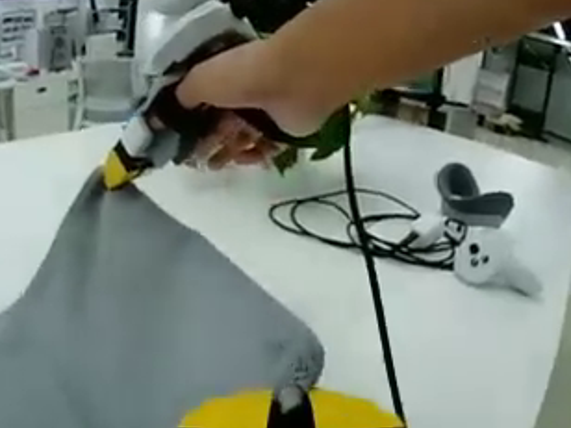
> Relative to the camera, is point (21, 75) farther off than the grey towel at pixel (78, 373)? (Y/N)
Y.
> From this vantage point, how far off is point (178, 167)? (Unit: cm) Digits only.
79.9
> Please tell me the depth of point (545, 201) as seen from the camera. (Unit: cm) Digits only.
87.6
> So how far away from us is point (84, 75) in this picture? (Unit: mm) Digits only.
2335
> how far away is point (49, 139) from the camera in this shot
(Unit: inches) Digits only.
36.2
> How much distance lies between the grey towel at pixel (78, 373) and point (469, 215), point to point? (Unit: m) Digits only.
0.626
